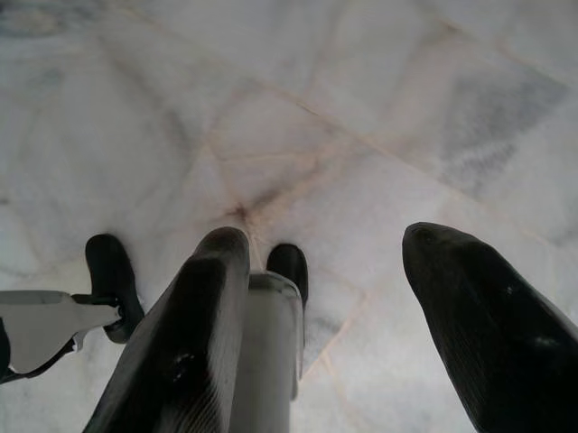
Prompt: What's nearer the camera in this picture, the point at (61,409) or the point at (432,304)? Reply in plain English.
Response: Measured from the camera, the closer of the point at (61,409) and the point at (432,304) is the point at (432,304).

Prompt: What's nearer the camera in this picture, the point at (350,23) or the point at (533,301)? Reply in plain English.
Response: Measured from the camera, the closer of the point at (350,23) and the point at (533,301) is the point at (533,301).

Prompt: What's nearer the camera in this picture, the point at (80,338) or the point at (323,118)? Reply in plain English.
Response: Measured from the camera, the closer of the point at (80,338) and the point at (323,118) is the point at (80,338).

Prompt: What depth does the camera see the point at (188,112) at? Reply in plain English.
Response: The point at (188,112) appears at a camera distance of 0.665 m.

